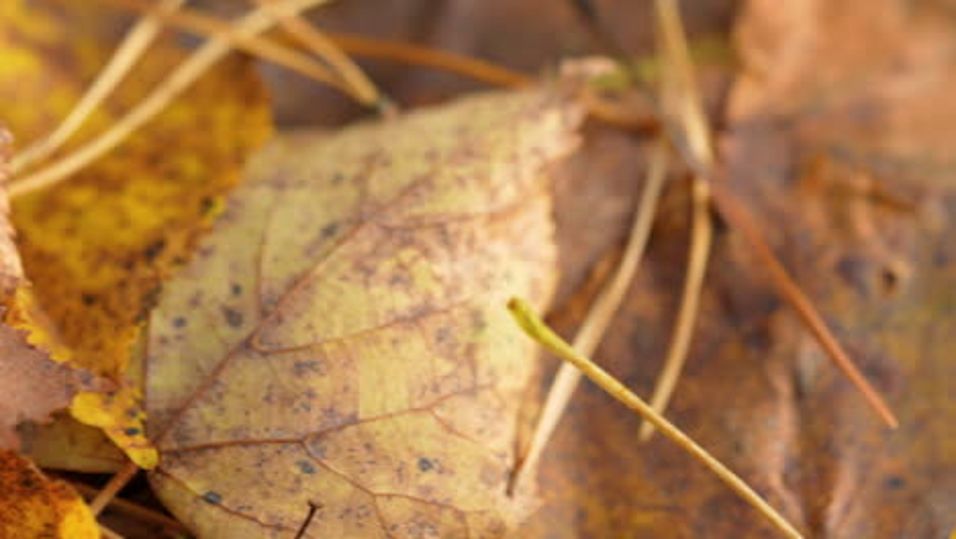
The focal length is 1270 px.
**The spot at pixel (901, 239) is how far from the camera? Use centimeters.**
10.0 centimeters.

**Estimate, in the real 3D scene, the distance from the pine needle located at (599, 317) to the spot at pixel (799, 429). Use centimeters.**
1.7 centimeters.

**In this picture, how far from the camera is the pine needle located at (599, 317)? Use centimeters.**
9.5 centimeters.

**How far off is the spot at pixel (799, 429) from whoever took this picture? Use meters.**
0.090 meters.

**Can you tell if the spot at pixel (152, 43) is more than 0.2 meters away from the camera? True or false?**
False.

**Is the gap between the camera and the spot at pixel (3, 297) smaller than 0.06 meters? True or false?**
False.

